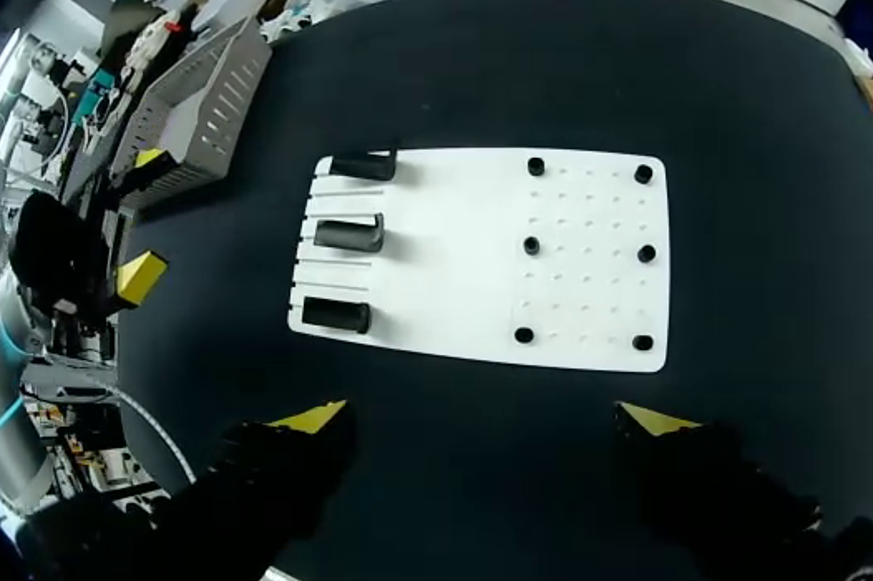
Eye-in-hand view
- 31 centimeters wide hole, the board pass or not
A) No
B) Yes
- B)
